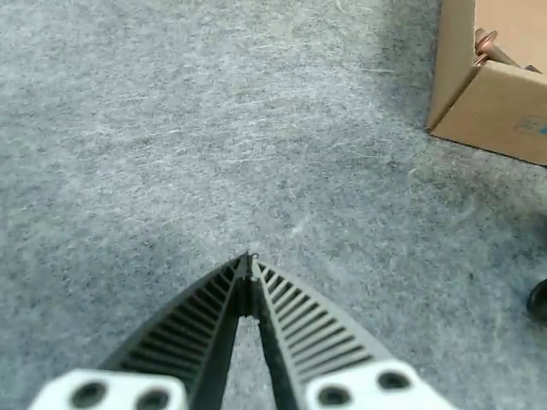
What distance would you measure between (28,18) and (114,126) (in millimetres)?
96

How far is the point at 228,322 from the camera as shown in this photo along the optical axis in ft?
0.35

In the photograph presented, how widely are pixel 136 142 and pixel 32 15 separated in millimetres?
111

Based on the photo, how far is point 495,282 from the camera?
7.05 inches

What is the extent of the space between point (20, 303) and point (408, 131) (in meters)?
0.20

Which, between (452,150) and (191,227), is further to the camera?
(452,150)

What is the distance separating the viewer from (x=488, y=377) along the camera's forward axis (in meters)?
0.16

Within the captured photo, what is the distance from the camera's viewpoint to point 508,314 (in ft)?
0.57

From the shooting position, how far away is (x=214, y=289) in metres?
0.11

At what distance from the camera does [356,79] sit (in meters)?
0.22

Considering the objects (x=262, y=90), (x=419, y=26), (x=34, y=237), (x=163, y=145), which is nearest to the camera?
(x=34, y=237)

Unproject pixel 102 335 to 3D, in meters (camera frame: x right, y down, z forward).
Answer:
(-0.068, 0.052, 0.155)

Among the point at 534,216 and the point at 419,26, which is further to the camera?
the point at 419,26

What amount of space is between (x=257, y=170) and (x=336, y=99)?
65mm

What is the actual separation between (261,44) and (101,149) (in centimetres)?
11.0

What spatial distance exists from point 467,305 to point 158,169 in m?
0.16

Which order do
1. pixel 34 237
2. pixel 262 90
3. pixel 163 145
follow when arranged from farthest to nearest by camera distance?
pixel 262 90 > pixel 163 145 > pixel 34 237

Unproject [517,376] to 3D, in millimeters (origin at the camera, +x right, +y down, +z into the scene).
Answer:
(103, 72, 162)

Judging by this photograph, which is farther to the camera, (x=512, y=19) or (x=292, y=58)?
(x=512, y=19)

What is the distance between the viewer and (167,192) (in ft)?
0.60

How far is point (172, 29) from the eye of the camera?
22.8 centimetres

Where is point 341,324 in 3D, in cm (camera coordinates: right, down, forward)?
(1.7, 2.9, 9.4)

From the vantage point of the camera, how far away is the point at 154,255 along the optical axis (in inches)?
6.69
